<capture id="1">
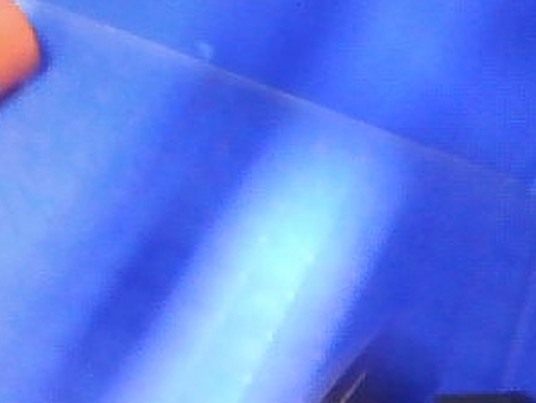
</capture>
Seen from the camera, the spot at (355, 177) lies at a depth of 41.7cm.
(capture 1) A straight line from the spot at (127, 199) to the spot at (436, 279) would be 13.6cm long.
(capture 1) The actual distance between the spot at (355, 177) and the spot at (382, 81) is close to 4.5cm.
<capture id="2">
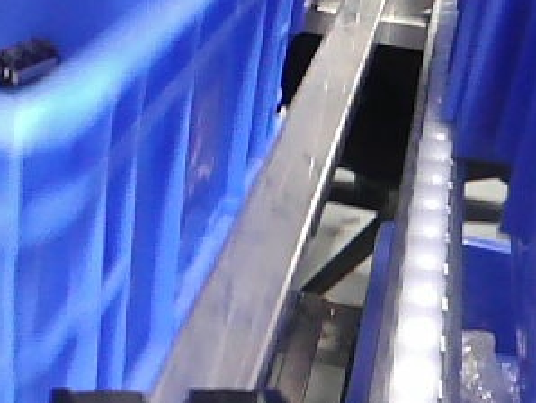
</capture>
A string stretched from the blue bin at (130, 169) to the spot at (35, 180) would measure 6.1cm.
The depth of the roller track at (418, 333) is 42.4cm.
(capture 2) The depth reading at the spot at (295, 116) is 56.5cm.
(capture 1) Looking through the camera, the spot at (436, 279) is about 38.3cm away.
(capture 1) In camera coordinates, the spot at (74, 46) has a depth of 43.6cm.
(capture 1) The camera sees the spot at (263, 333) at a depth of 35.1cm.
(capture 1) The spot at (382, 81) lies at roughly 41.1cm from the camera.
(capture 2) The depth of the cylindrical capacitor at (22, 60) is 57.0cm.
